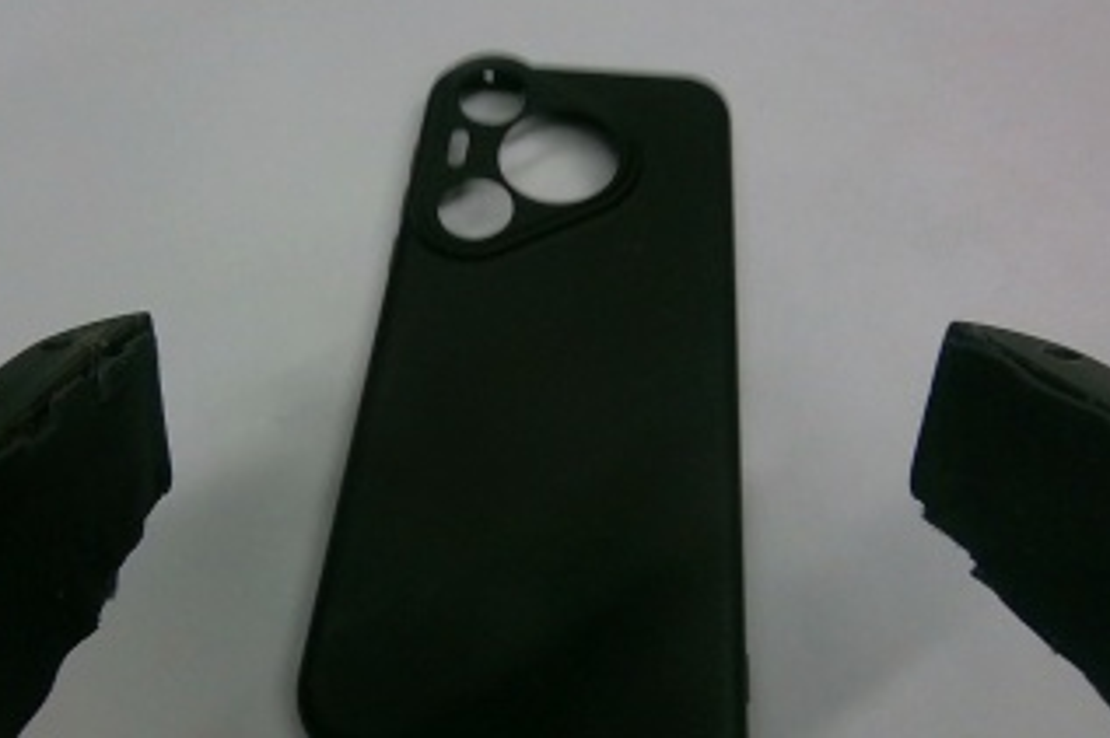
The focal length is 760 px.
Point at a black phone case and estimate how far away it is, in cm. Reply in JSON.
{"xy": [526, 606], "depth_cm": 13.7}
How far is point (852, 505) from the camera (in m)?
0.15
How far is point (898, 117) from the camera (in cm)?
19.7
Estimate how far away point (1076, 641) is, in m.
0.07
